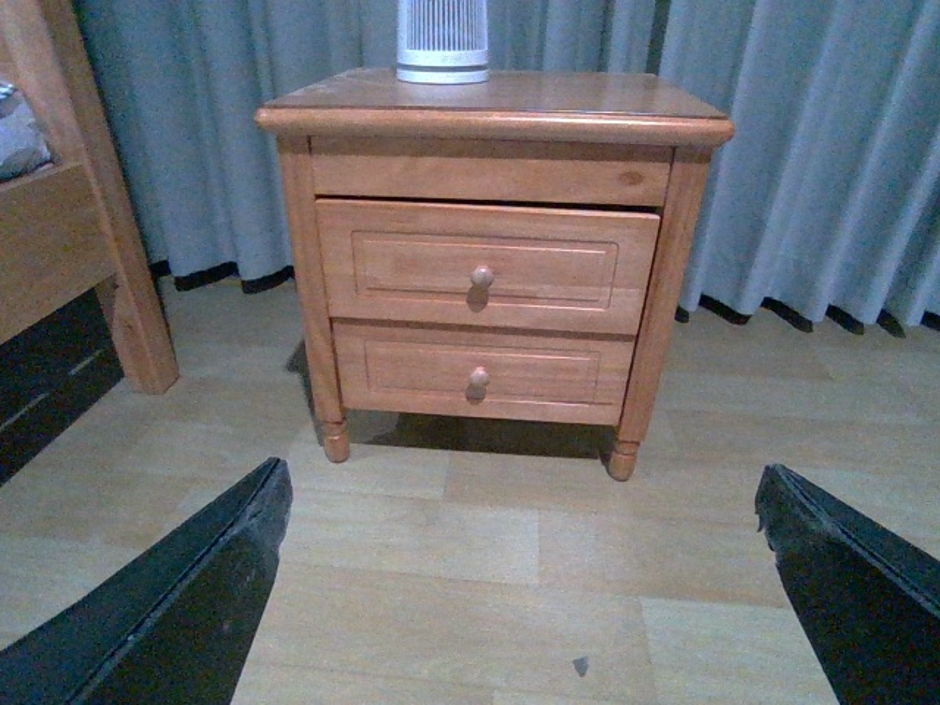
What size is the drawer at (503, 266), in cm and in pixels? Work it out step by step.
Physical size ~ 35.3 cm
Endpoints: (323, 256), (647, 274)
Size in pixels = sqrt((647 - 323)**2 + (274 - 256)**2) = 324 px
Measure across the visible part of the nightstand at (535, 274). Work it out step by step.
Physical size ~ 42.2 cm
Endpoints: (295, 266), (680, 279)
Size in pixels = sqrt((680 - 295)**2 + (279 - 266)**2) = 385 px
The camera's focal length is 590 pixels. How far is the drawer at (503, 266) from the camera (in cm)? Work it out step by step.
Depth = focal length * physical size / size in pixels = 590 * 35.3 / 324 = 64.3 cm
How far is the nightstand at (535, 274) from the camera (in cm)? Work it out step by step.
Depth = focal length * physical size / size in pixels = 590 * 42.2 / 385 = 64.7 cm
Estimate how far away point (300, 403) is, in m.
0.985
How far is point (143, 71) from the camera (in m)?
0.970
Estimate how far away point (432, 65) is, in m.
0.683
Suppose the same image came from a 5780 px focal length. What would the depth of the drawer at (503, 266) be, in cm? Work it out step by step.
Depth = focal length * physical size / size in pixels = 5780 * 35.3 / 324 = 629.7 cm
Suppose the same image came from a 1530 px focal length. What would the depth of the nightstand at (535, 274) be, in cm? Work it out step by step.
Depth = focal length * physical size / size in pixels = 1530 * 42.2 / 385 = 167.7 cm
